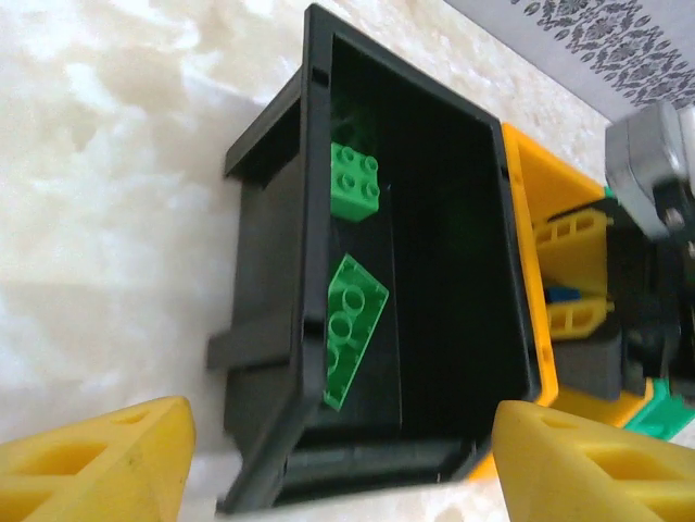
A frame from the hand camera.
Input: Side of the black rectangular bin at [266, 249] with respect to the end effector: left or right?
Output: Hmm, left.
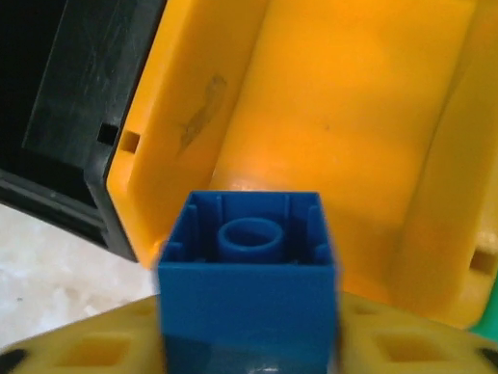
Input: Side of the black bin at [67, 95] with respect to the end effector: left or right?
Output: Hmm, left.
